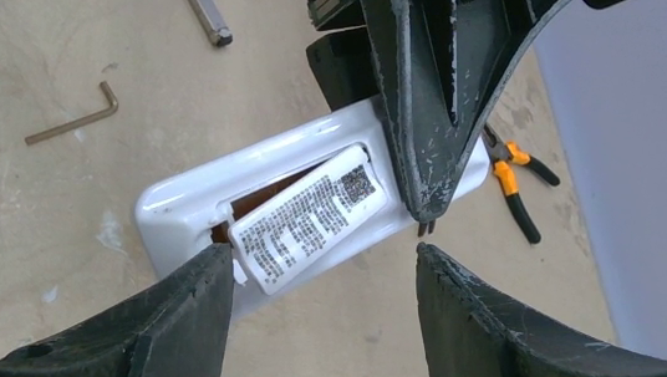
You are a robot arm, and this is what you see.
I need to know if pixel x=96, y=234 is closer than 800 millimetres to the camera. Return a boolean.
true
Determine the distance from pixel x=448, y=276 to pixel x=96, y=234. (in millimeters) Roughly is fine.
261
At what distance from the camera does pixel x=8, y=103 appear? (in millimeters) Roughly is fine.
308
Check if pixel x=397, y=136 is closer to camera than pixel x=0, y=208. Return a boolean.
true
